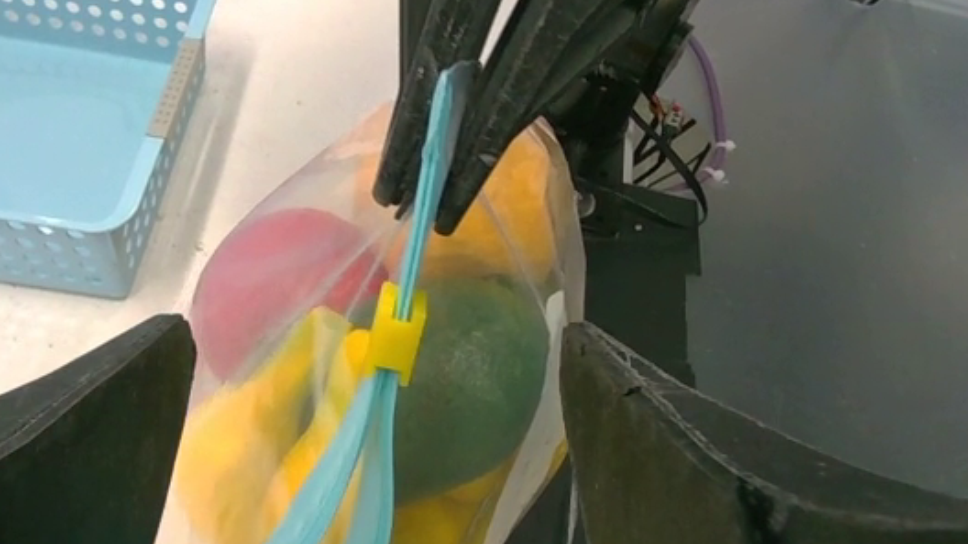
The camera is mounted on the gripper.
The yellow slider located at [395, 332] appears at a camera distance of 14 cm.
